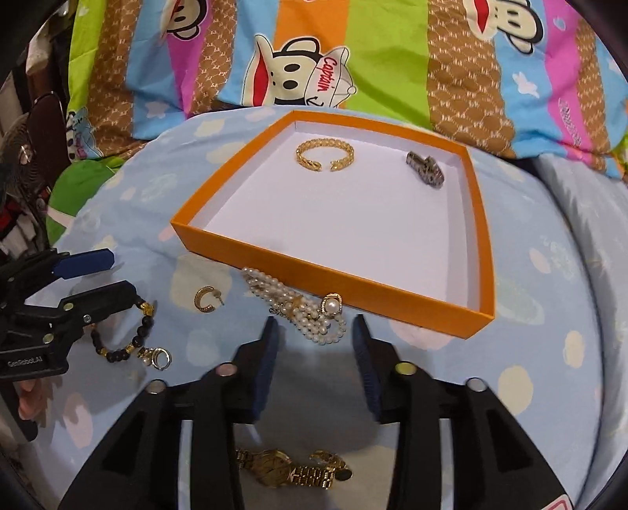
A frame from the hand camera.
Is the gold watch at (291, 469) less than 1.9 inches from the camera? Return a boolean. Answer: False
Is pixel (253, 330) less than 8 inches from the camera? Return a boolean. Answer: True
Is the orange tray at (345, 281) less than 10 inches from the camera? Return a boolean. Answer: True
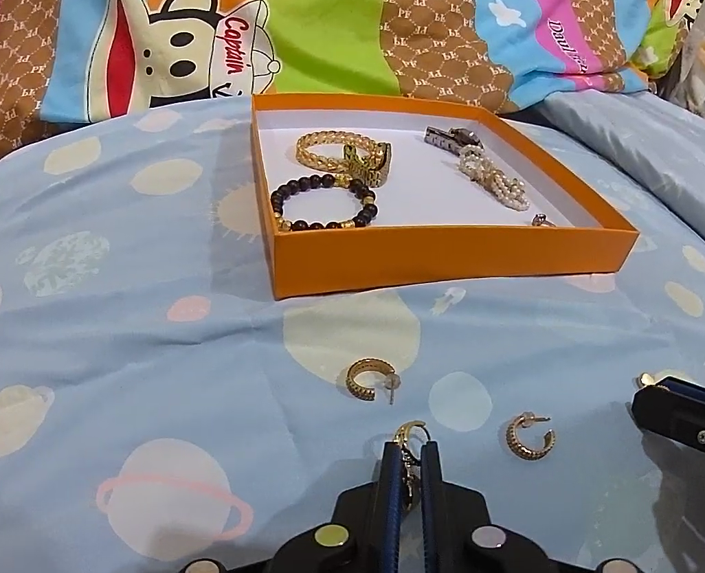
Is the orange box at (444, 255) less than 10 inches from the camera? Return a boolean. Answer: True
Is the metal clasp at (451, 137) less than 20 inches from the camera? Return a boolean. Answer: True
Is the blue bedspread at (66, 378) less than 10 inches from the camera? Return a boolean. Answer: True
